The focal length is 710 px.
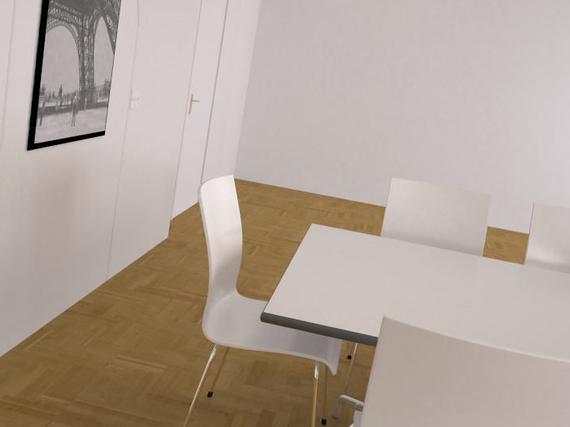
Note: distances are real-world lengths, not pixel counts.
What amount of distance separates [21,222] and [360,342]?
1.65m

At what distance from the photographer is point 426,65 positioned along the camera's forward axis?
752 cm

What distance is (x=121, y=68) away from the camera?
363 cm

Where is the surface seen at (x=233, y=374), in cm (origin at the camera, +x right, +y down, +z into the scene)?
(-23, 71, 318)

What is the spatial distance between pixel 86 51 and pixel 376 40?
16.1 feet

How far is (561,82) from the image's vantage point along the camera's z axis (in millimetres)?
7361

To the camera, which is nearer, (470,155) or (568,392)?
(568,392)

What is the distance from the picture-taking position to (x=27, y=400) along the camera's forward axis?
2.65 metres

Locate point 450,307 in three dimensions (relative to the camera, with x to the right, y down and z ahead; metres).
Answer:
(0.51, 0.29, 2.26)

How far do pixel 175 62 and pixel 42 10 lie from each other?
185 centimetres

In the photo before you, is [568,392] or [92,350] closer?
[568,392]

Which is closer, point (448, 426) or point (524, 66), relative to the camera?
point (448, 426)

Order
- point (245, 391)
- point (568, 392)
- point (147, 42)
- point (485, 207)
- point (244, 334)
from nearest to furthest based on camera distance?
point (568, 392), point (244, 334), point (245, 391), point (485, 207), point (147, 42)

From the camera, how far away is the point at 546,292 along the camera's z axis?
263 centimetres

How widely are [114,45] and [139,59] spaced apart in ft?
1.42

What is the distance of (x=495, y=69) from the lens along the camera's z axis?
7430 millimetres

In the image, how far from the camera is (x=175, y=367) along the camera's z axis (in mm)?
3146

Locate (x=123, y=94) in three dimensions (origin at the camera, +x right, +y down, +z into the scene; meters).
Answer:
(-0.86, -0.64, 3.74)

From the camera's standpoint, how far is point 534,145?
7520mm

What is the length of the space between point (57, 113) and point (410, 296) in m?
1.67

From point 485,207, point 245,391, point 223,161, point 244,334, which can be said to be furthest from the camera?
point 223,161

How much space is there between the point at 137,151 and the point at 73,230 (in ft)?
2.79

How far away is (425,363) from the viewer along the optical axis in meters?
1.45
